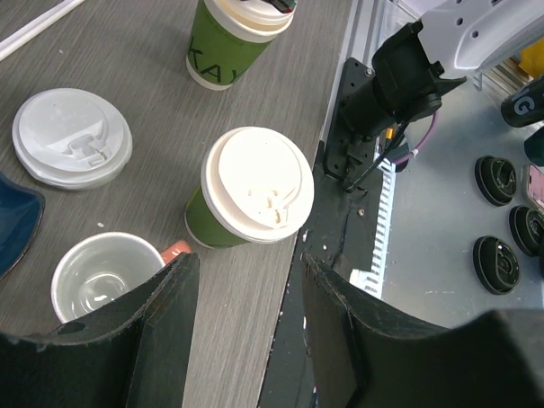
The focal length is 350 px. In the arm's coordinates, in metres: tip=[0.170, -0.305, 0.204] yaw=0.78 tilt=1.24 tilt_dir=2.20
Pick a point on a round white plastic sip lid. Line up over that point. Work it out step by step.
Round white plastic sip lid: pixel (71, 137)
Where the gripper would land: (162, 302)
Offset right in the image ≈ -0.092 m
Offset up in the image ≈ 0.125 m
Image right, in the arm's axes = (cos(yaw), sin(yaw)) = (cos(0.78), sin(0.78)) = (0.711, 0.703)
Image up, in the arm's axes = (-sin(yaw), cos(yaw)) = (-0.703, 0.711)
Move = offset right * image right + offset up * image up = -0.092 * (0.711, 0.703) + 0.125 * (-0.703, 0.711) = (-0.153, 0.024) m
New position = tip + move = (0.170, -0.305) + (-0.153, 0.024) = (0.017, -0.281) m
Distance to move = sqrt((-0.153)^2 + 0.024^2) = 0.155 m
Lined up already (within 0.02 m)? 0.155 >= 0.02, so no
